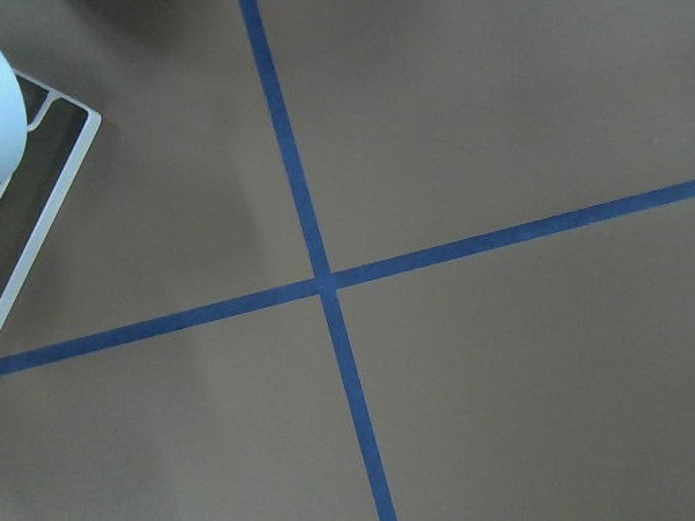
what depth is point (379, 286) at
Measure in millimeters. The camera is 364 millimeters from point (379, 286).
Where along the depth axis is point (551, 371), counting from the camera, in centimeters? 36.3 centimeters or so.
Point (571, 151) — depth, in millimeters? It's 362 millimeters away.
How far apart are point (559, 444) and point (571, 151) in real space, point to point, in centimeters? The distance is about 17.2 centimeters.
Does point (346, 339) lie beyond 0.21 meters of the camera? yes
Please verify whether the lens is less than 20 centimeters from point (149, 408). no
